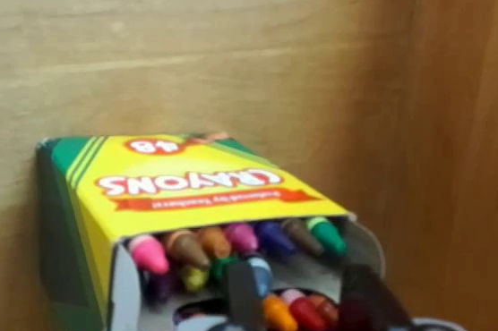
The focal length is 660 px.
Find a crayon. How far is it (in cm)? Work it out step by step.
Location: (146, 250)
Endpoints: (139, 235), (158, 274)
Size in pixels = √((158 − 139)² + (274 − 235)²) = 43 px
Actual size ≈ 1.1 cm
Distance = focal length × actual size ÷ size in pixels = 660 × 1.1 ÷ 43 = 16.9 cm
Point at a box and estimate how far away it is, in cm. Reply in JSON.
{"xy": [130, 184], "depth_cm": 19.7}
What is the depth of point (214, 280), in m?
0.17
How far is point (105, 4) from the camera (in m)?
0.22
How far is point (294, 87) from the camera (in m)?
0.27
